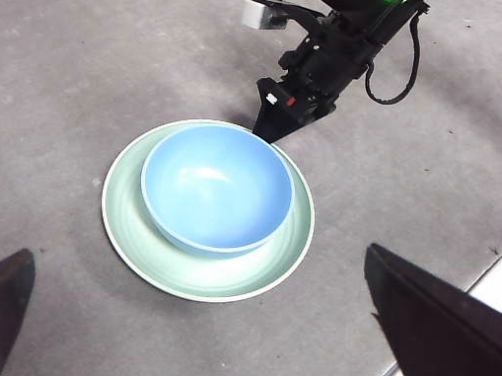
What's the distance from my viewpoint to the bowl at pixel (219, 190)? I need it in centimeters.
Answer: approx. 44.9 centimeters
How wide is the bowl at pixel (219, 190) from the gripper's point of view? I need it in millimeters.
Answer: approx. 139 millimeters
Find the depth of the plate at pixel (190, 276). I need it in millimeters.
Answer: approx. 396 millimeters
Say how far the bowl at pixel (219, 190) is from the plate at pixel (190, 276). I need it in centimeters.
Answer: approx. 9.3 centimeters
